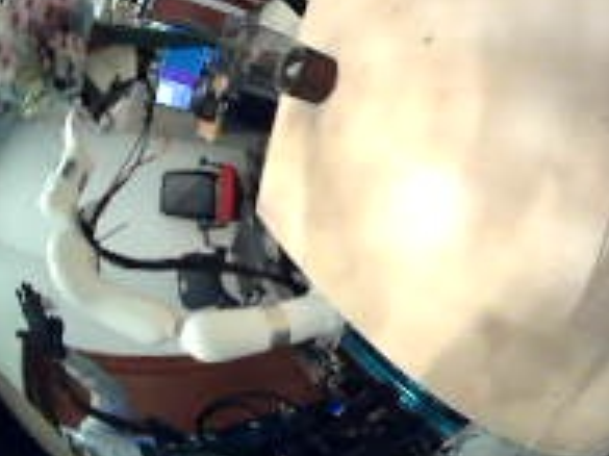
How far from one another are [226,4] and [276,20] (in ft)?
4.889

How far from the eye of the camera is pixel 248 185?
2.482 metres

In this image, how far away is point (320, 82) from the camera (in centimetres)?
40.3

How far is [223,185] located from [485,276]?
202.1cm

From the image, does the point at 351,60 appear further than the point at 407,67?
Yes

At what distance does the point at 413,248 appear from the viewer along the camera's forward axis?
31.3cm

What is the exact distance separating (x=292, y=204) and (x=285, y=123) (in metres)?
0.231

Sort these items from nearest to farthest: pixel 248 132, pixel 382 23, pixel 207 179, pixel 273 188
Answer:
pixel 382 23 → pixel 273 188 → pixel 207 179 → pixel 248 132

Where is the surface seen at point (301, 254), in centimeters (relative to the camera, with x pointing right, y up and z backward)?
(-0.8, -6.2, -56.9)

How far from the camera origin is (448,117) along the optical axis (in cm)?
23.9

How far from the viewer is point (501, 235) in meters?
0.211

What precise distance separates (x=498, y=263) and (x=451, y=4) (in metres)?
0.360

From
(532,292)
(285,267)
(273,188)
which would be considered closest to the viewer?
(532,292)

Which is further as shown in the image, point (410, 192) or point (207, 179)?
point (207, 179)

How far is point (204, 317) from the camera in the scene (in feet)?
1.436

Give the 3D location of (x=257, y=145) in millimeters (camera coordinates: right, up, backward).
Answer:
(-542, 885, -2490)

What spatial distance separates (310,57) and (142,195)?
2193mm

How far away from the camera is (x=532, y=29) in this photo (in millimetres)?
115

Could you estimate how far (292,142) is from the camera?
1.907 ft

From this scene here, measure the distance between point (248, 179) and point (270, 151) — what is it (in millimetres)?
1938

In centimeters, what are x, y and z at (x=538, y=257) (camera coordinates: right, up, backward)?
(23.4, -5.5, -17.8)

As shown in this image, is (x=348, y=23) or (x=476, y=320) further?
(x=348, y=23)

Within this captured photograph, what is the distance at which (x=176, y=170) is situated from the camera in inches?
87.27
